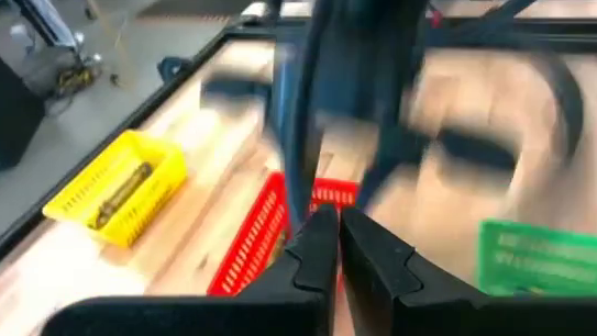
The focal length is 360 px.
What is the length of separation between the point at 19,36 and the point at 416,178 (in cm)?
365.5

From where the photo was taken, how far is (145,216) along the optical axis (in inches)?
18.07

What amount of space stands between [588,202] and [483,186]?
99mm

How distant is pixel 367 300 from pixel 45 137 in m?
2.79

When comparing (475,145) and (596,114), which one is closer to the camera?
(475,145)

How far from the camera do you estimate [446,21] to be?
61.5cm

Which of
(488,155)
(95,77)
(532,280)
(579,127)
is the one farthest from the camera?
(95,77)

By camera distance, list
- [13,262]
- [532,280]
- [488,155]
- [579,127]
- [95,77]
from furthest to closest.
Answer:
1. [95,77]
2. [13,262]
3. [579,127]
4. [532,280]
5. [488,155]

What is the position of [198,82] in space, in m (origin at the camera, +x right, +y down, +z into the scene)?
(-0.193, -0.165, 0.688)

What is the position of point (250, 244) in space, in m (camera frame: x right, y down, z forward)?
(-0.050, 0.079, 0.371)

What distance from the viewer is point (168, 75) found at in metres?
0.72

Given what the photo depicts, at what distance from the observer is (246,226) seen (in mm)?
368

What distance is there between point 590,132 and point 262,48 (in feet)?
1.85

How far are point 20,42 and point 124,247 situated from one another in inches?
135.71

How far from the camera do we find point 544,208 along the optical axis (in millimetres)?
364

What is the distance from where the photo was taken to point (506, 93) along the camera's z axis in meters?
0.49

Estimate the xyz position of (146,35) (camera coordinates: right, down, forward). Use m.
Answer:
(-1.321, -1.154, 3.084)

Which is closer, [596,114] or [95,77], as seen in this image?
[596,114]

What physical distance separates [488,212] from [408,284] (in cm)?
36.5

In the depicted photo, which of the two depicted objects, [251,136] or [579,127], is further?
[251,136]

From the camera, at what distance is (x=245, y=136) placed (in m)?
0.55

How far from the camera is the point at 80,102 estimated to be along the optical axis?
251.9 centimetres

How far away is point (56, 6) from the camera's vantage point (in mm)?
4091
